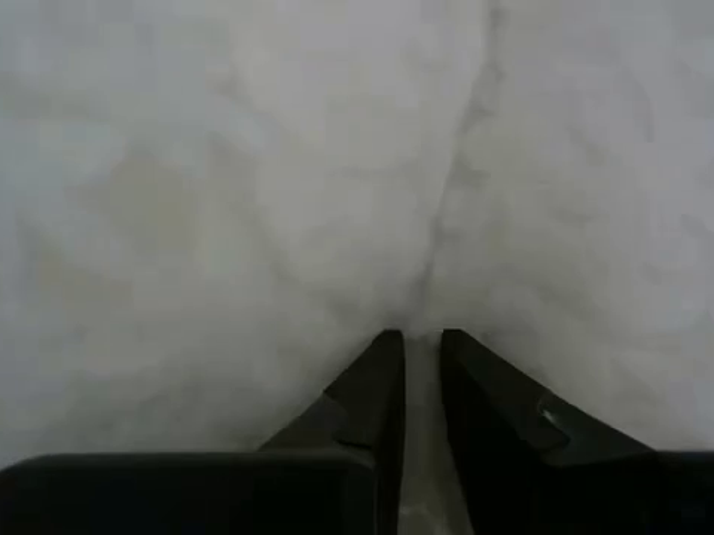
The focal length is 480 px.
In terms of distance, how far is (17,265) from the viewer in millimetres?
106

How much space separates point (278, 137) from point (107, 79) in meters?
0.040

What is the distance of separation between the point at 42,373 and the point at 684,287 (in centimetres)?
14.5

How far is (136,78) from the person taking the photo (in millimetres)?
109

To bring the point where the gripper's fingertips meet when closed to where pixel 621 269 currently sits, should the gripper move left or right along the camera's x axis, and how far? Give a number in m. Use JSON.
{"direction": "right", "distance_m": 0.046}

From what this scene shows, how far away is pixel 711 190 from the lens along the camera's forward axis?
0.109 meters

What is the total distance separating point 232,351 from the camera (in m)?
0.106

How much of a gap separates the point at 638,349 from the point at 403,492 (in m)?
0.063

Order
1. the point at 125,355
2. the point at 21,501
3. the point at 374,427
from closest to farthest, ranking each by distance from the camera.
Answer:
1. the point at 21,501
2. the point at 374,427
3. the point at 125,355

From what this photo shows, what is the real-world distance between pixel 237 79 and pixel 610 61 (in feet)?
0.284

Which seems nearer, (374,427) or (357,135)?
(374,427)

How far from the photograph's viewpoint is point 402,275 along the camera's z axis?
107 millimetres

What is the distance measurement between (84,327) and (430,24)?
103 millimetres

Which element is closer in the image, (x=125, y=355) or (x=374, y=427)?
(x=374, y=427)

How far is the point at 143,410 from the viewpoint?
10.5 cm

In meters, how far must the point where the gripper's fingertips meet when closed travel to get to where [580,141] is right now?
0.062

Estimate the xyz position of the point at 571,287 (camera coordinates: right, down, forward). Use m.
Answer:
(0.049, 0.005, 0.107)

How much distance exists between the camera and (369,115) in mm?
109

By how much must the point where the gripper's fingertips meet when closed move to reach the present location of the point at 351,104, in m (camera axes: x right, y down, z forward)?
(-0.016, -0.057, 0.000)

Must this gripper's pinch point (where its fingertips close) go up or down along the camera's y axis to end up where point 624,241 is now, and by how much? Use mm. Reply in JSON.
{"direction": "up", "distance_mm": 26}

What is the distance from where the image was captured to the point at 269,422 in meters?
0.105

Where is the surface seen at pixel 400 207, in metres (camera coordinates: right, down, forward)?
(0.010, -0.013, 0.108)

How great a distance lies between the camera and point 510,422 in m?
0.064

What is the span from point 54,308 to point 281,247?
1.99 inches

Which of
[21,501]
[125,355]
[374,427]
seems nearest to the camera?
[21,501]

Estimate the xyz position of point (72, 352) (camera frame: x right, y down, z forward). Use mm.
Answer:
(-61, 18, 105)

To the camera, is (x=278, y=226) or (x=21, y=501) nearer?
(x=21, y=501)
